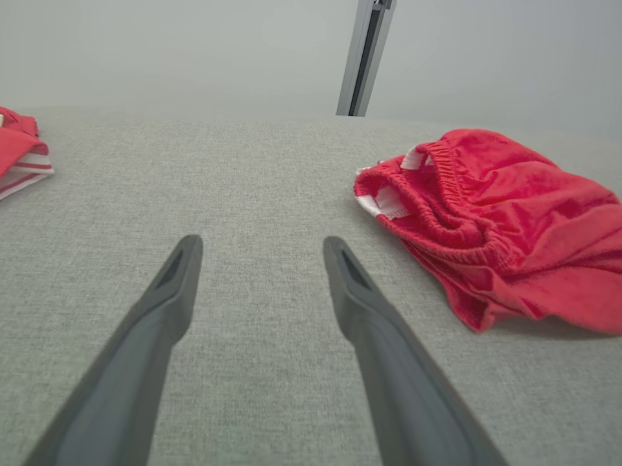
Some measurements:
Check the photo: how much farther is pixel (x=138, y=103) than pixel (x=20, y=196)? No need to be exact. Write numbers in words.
Forty-three centimetres
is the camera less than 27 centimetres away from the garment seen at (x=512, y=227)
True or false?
True
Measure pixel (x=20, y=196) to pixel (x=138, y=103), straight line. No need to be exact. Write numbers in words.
Fifty-two centimetres
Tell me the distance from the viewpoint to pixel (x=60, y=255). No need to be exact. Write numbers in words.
Seventeen centimetres
